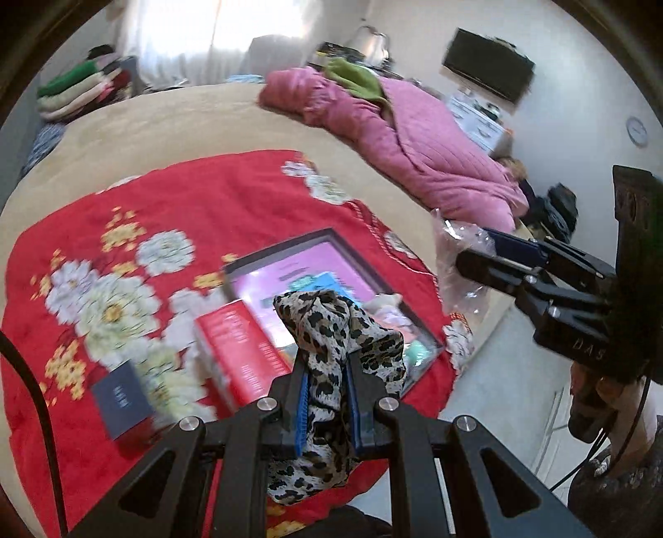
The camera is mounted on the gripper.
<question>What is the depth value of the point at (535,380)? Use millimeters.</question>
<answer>approximately 1079mm</answer>
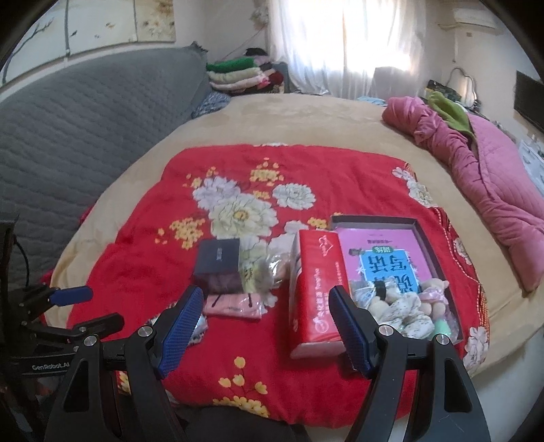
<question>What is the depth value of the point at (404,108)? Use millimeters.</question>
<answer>approximately 793mm</answer>
